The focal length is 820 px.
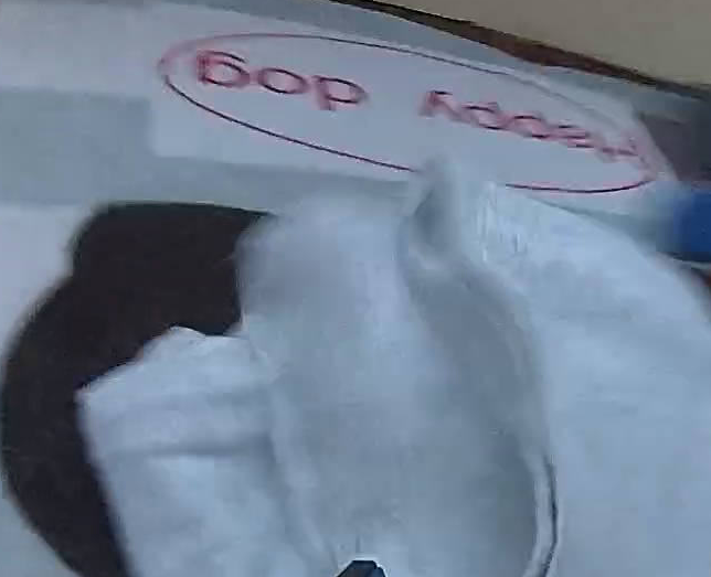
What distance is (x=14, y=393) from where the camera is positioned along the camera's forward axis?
223 mm

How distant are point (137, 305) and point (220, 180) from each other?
70mm

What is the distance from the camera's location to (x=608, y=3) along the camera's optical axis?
1.446 feet

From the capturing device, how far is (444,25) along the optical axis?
440mm

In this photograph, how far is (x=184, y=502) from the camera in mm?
213

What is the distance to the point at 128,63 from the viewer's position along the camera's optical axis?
0.34 meters

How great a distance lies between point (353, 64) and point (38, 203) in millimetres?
182

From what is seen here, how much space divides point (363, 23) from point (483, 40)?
0.245 feet

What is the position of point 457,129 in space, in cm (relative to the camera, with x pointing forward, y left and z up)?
(39.3, -4.7, 7.7)

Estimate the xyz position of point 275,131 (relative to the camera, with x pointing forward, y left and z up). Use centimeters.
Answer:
(34.0, 3.5, 6.5)

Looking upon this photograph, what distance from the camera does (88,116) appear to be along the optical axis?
306 millimetres

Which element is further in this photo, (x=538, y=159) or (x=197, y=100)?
(x=538, y=159)

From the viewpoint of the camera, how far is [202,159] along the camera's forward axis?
314 millimetres

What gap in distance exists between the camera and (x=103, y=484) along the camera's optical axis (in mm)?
214

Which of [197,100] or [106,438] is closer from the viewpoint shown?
[106,438]

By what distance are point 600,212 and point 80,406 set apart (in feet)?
0.89

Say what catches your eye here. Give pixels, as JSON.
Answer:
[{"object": "pale blue garment", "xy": [423, 423]}]
